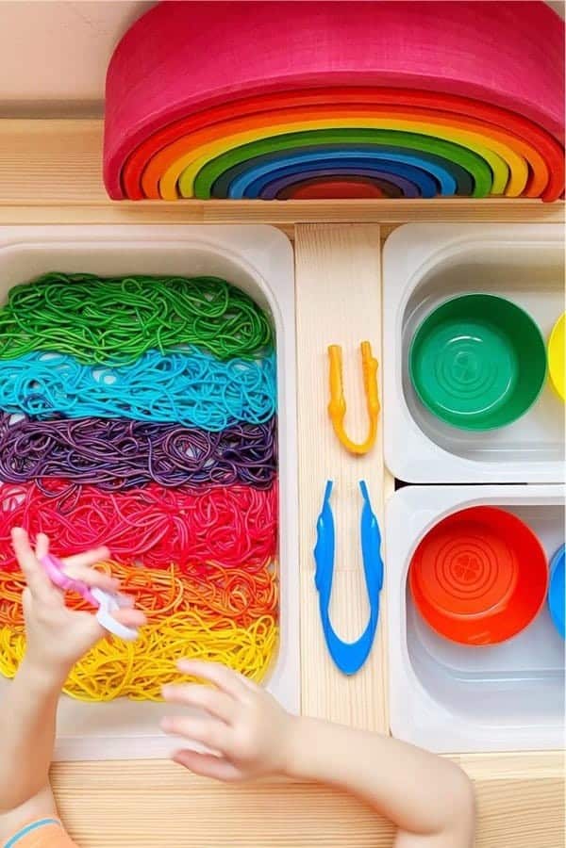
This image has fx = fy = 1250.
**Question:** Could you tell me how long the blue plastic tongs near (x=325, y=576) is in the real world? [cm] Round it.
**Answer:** 15

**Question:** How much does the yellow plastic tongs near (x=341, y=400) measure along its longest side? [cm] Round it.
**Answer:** 8

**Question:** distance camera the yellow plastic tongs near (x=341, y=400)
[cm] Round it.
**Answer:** 95

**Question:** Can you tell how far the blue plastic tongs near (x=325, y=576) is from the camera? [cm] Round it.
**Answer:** 95

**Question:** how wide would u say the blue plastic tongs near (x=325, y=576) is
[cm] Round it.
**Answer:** 5

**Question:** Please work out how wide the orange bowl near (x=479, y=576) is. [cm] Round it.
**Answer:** 12

